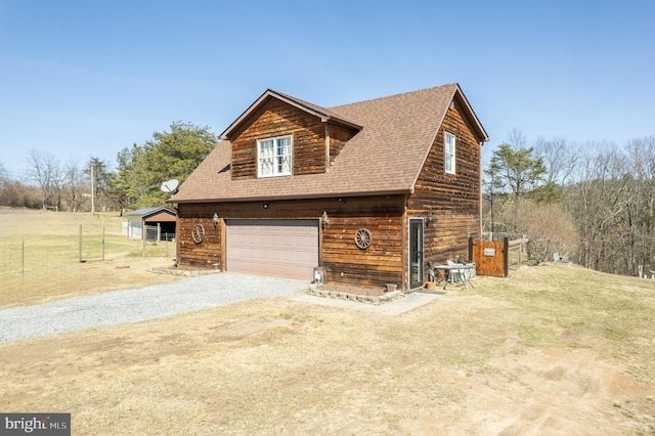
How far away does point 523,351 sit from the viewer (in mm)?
6816

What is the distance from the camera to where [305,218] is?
13.8 metres

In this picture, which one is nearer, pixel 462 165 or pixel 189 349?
pixel 189 349

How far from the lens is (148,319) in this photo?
29.6ft

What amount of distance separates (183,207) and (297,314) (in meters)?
11.1

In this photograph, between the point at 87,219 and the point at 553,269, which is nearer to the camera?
the point at 553,269

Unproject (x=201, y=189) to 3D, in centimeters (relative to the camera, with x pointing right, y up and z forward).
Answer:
(-612, 136, 1761)

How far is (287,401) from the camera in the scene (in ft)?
15.8

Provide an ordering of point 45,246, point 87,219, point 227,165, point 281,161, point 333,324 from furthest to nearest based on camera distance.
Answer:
point 87,219 → point 45,246 → point 227,165 → point 281,161 → point 333,324

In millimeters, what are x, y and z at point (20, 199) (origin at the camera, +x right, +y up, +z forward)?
(-63236, 3906, 75062)

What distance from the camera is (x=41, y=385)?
5270mm

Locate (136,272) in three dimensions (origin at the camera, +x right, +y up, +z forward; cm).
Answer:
(-884, -253, 1684)

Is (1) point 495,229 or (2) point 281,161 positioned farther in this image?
(1) point 495,229

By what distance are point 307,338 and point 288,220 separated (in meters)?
7.46

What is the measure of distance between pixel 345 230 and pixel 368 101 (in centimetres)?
775

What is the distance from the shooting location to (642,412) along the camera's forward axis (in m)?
4.59

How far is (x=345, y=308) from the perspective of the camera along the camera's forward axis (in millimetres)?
10023

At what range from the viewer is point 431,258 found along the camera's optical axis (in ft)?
42.8

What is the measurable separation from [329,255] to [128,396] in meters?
8.73

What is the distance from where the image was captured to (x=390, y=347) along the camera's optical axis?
6.97 meters

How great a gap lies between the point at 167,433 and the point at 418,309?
7.23 meters

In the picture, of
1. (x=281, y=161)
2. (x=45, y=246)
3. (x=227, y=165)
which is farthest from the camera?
(x=45, y=246)

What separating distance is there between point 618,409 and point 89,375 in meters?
7.46
